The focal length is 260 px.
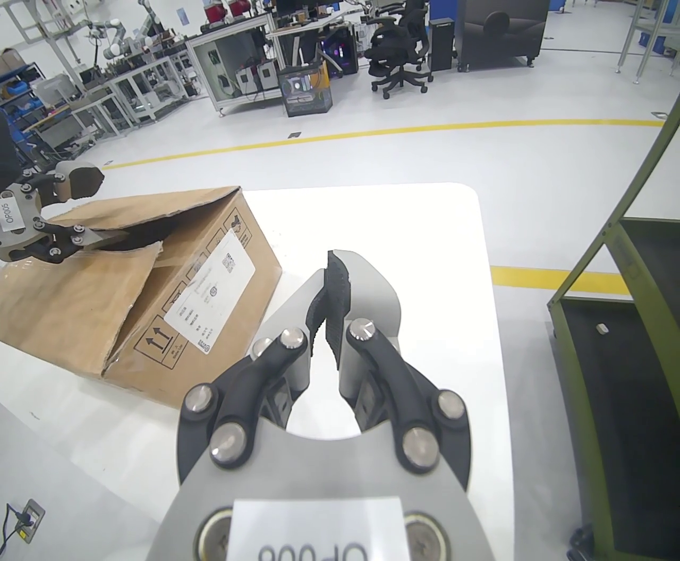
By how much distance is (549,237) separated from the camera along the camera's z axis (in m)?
1.074

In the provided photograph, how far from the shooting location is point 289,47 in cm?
251.4

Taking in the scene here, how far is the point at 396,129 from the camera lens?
78.49 inches

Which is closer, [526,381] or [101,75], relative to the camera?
[526,381]

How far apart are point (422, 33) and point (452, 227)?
2.874 metres

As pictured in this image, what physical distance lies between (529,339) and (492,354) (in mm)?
764

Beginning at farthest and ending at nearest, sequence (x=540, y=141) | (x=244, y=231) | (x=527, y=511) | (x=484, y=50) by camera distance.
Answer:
(x=484, y=50) > (x=540, y=141) > (x=527, y=511) > (x=244, y=231)

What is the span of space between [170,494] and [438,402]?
1.132 ft

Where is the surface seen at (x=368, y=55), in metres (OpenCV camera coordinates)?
(0.402, -2.171, 2.396)

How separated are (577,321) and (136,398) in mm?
1078

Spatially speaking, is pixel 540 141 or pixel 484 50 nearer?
pixel 540 141

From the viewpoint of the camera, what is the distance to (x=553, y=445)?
64.2 centimetres

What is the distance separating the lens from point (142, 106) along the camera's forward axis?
12.725ft

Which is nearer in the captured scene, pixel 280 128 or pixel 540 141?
pixel 540 141

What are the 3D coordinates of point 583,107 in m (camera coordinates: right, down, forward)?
(1.938, -1.266, 1.694)

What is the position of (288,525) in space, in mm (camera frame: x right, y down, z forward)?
(-7, 47, 45)

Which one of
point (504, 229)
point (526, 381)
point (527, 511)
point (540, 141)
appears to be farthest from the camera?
point (540, 141)

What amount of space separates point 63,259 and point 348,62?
401.7 cm

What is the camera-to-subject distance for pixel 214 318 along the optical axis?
292 mm

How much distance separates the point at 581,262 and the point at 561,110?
1935mm

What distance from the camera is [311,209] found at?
0.530 m

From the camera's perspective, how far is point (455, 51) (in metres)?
2.662

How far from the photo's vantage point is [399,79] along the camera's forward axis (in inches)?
94.88
